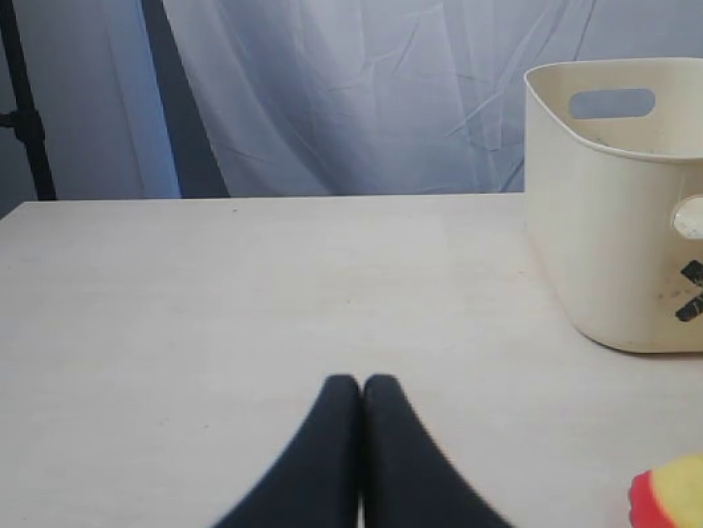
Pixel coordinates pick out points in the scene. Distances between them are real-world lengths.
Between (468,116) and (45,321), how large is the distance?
0.520 meters

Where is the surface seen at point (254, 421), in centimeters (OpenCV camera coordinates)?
(-5.9, 9.6, 40.2)

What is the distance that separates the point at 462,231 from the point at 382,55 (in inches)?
11.25

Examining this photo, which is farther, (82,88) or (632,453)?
(82,88)

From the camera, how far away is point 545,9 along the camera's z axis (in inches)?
27.98

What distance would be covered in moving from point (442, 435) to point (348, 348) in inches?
4.09

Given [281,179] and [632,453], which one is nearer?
[632,453]

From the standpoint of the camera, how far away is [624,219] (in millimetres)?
384

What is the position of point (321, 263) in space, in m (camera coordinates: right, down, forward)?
(-0.026, -0.001, 0.568)

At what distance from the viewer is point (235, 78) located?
0.897 meters

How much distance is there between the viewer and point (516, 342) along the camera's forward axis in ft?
1.489

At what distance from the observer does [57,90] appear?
1008 mm

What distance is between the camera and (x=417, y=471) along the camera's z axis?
84 millimetres

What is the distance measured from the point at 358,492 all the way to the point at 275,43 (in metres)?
0.802

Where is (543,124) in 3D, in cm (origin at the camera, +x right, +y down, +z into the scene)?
(13.9, -10.2, 47.2)

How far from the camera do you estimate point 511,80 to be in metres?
0.756

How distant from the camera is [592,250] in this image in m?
0.413

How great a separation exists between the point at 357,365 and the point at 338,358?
1.6 cm

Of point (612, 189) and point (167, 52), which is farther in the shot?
point (167, 52)

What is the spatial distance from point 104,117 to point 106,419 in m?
0.801

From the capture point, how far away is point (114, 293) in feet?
1.786

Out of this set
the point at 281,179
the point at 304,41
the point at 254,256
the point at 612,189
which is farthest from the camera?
the point at 281,179

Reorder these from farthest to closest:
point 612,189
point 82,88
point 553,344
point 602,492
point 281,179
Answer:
point 82,88 > point 281,179 > point 553,344 > point 612,189 > point 602,492
